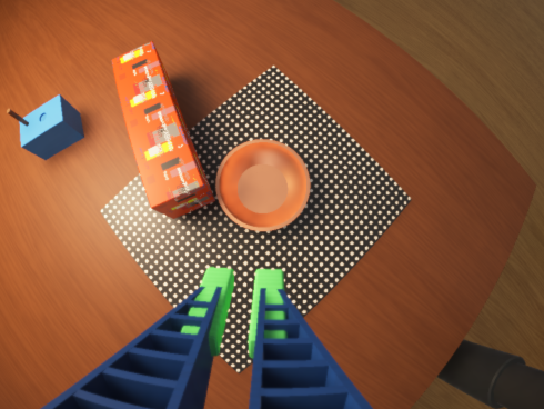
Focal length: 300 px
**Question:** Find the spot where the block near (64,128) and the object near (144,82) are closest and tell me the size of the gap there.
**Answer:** 88mm.

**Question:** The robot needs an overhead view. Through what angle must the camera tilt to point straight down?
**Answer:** 10°.

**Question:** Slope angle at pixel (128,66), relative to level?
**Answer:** 0°.

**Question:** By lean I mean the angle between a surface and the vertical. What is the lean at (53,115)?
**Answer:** 90°.

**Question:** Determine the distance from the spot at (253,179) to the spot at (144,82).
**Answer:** 166mm.

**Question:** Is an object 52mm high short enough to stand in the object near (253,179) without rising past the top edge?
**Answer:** No.

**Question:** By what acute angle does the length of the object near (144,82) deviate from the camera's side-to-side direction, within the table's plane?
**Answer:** 65°.

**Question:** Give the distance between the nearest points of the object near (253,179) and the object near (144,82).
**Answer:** 5mm.

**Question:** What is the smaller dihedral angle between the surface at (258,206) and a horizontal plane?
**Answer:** 1°.

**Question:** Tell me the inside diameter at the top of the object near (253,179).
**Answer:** 95mm.

